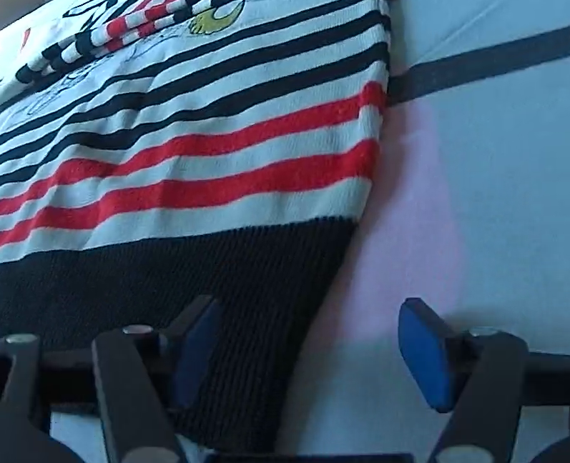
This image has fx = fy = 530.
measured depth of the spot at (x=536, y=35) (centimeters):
22.6
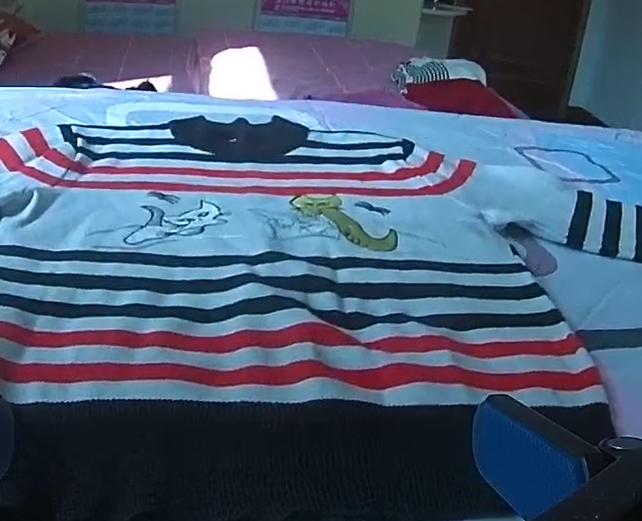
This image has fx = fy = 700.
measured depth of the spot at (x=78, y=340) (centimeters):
41.4
